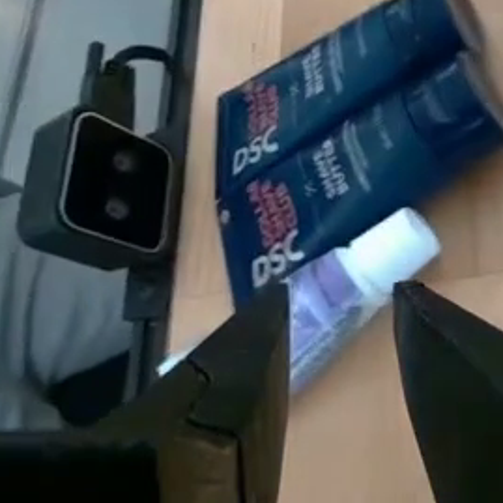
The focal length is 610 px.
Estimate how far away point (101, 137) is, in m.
0.208
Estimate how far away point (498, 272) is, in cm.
15.9
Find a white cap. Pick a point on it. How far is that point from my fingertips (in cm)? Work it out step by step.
Where the fingertips would meet: at (339, 306), depth ~ 10.9 cm
White cap: at (393, 249), depth ~ 15.5 cm
Forward = object depth - fingertip depth = 15.5 - 10.9 = 4.6 cm
Right of the fingertips ~ 1.8 cm
Down from the fingertips ~ -0.7 cm
Straight-line distance = sqrt(forward**2 + right**2 + down**2) = sqrt(4.6**2 + 1.8**2 + (-0.7)**2) = 5.0 cm
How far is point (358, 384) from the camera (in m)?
0.171
